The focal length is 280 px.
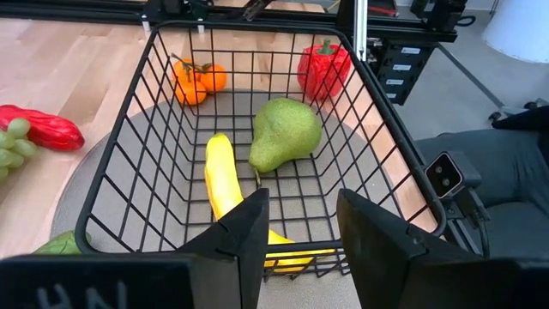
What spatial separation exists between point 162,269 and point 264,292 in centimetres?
26.1

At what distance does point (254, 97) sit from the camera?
0.455 meters

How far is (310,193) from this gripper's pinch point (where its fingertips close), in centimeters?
23.4

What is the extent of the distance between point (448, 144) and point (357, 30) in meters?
0.313

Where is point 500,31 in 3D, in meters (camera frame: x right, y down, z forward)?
(1.790, -1.008, 2.201)

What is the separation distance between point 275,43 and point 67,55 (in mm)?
389

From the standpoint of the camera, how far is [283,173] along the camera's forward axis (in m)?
0.356

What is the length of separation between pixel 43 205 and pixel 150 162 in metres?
0.116

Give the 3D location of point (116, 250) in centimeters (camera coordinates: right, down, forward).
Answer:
(-16.3, 9.4, 28.0)

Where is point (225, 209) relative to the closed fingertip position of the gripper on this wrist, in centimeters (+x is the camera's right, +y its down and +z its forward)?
(-6.2, 3.3, 16.6)

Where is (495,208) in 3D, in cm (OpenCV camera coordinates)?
(44.2, 10.3, 55.6)

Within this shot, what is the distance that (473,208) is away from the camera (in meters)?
0.305

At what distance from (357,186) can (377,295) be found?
294mm

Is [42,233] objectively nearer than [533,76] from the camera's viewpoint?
Yes

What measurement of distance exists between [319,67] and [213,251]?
0.387 metres

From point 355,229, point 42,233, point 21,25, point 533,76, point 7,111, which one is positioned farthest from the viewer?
point 533,76

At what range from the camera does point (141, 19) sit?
0.544 metres

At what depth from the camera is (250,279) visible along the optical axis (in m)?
0.072

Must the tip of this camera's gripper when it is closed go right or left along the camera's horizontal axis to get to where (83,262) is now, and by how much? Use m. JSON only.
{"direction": "left", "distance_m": 0.034}

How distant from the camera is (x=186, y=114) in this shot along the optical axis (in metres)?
0.414

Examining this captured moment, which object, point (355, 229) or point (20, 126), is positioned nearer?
point (355, 229)

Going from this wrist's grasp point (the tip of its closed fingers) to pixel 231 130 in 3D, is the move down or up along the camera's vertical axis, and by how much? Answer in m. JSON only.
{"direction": "up", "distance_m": 0.058}

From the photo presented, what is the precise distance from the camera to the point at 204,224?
0.997 ft

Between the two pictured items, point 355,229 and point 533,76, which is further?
point 533,76

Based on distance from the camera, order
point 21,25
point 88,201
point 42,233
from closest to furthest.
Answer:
point 88,201 → point 42,233 → point 21,25

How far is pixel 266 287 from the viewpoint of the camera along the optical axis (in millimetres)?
271

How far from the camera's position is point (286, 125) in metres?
0.311
